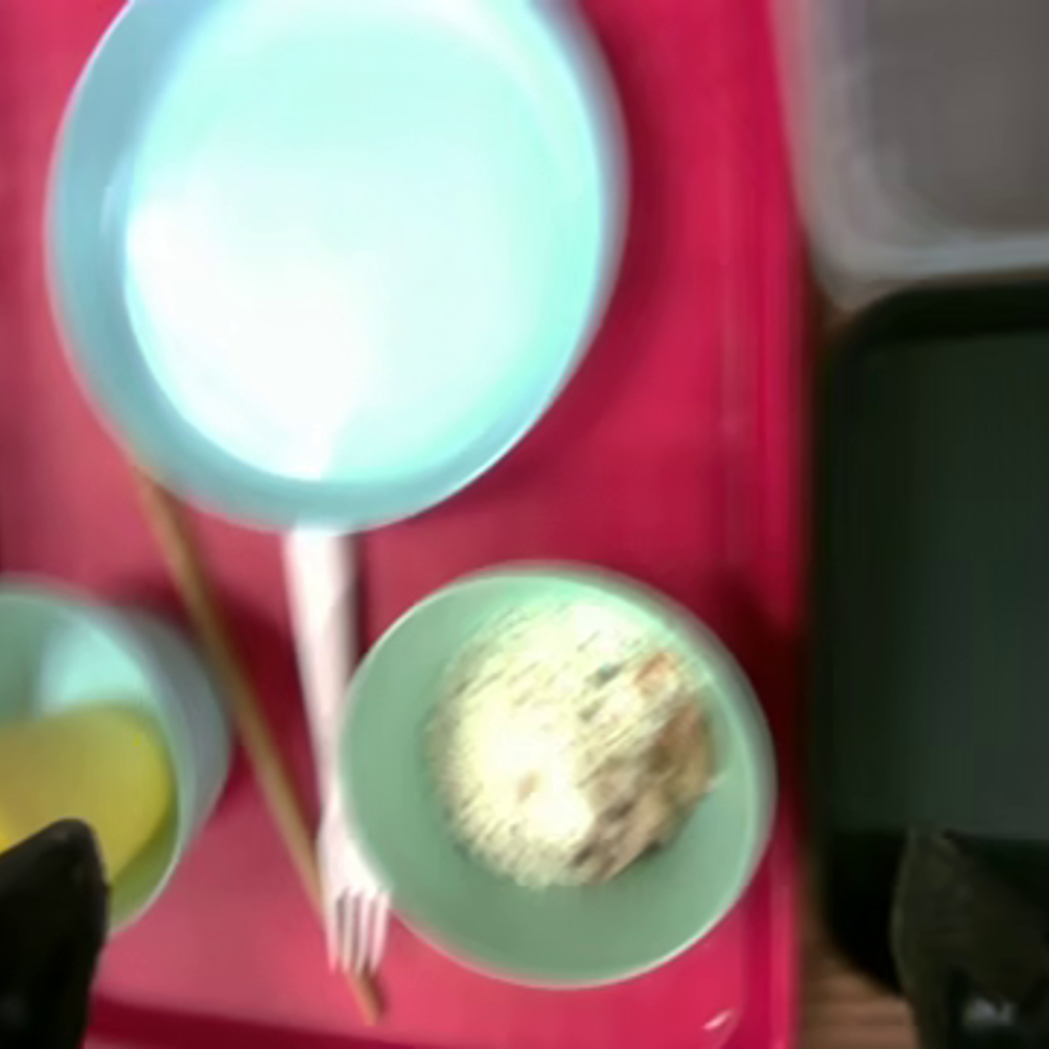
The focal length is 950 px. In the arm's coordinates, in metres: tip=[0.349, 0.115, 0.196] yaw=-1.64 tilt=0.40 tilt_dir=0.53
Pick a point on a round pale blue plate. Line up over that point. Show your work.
Round pale blue plate: pixel (336, 208)
Going straight down, the gripper lands at: (654, 570)
Offset right in the image ≈ -0.103 m
Offset up in the image ≈ 0.112 m
Image right, in the arm's axes = (cos(yaw), sin(yaw)) = (cos(-1.64), sin(-1.64)) = (-0.069, -0.998)
Image up, in the arm's axes = (-sin(yaw), cos(yaw)) = (0.998, -0.069)
Move = offset right · image right + offset up · image up = -0.103 · (-0.069, -0.998) + 0.112 · (0.998, -0.069) = (0.119, 0.095) m
New position = tip + move = (0.349, 0.115) + (0.119, 0.095) = (0.468, 0.210) m
Distance to move = √(0.119² + 0.095²) = 0.152 m
Lined up to begin with (within 0.02 m)? 0.152 ≥ 0.02, so no
